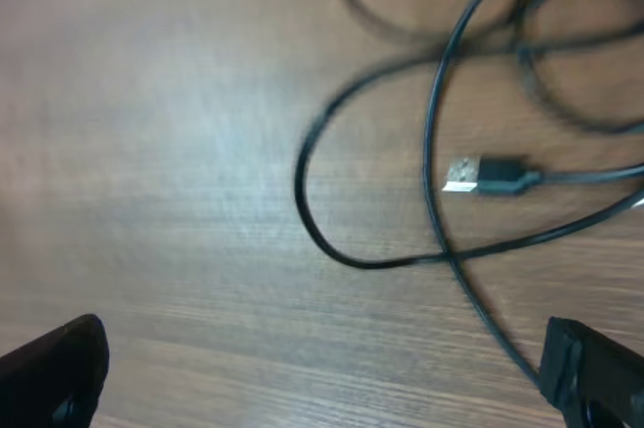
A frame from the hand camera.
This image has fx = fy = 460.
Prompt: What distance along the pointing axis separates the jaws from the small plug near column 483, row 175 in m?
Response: In the gripper's forward direction, the gap from the tips to the small plug near column 483, row 175 measures 0.088m.

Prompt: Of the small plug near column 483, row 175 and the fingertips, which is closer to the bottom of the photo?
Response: The fingertips are closer to the bottom edge than the small plug near column 483, row 175.

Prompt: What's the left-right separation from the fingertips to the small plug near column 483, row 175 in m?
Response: With respect to the gripper tips, the lateral displacement of the small plug near column 483, row 175 is 0.057m right.

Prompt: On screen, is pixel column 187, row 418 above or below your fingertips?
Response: Pixel column 187, row 418 appears below the fingertips in the photo.

